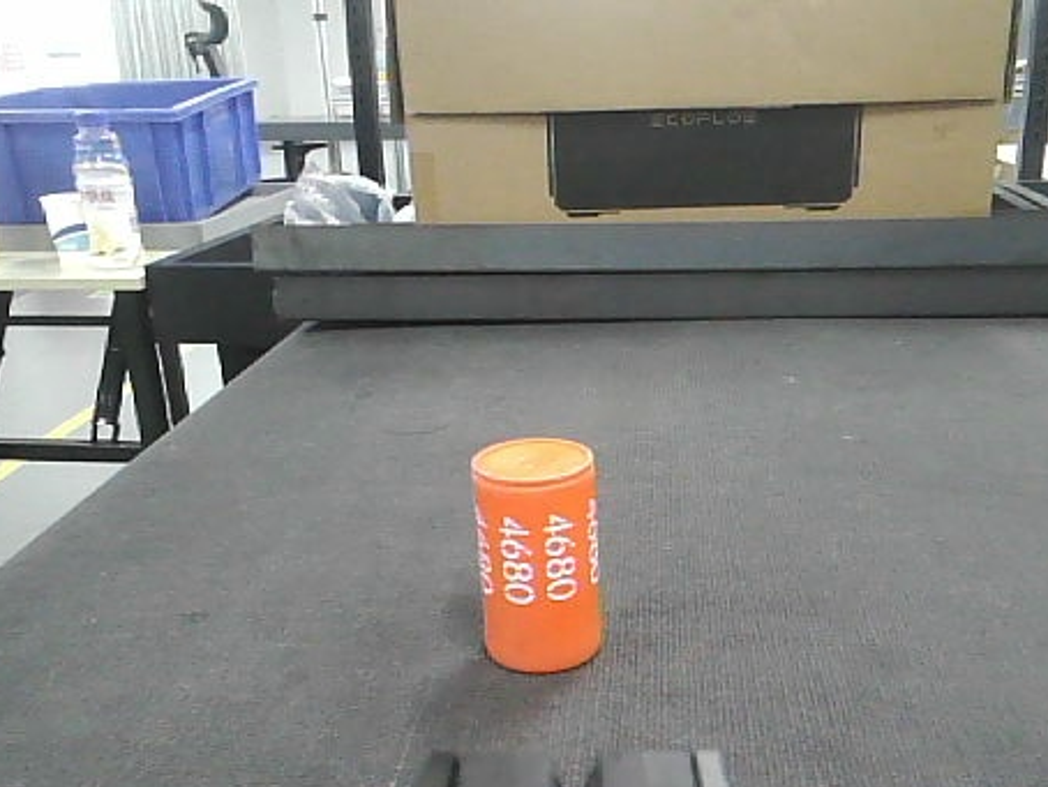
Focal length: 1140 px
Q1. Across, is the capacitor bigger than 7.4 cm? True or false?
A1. False

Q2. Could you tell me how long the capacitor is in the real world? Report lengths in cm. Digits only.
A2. 8.8

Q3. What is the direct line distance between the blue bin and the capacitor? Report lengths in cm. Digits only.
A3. 131.6

